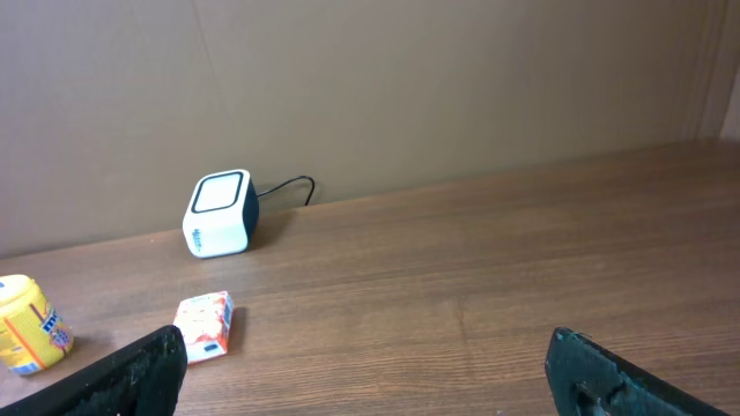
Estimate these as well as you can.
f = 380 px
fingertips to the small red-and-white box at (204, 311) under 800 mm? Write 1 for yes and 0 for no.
1

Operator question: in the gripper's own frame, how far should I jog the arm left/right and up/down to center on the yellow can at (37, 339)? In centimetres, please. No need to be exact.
The gripper should go 34 cm left and 21 cm down.

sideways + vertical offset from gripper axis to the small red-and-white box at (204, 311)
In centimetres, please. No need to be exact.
You'd move 17 cm left and 18 cm down.

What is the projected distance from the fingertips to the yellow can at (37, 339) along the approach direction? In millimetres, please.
Looks like 214 mm.

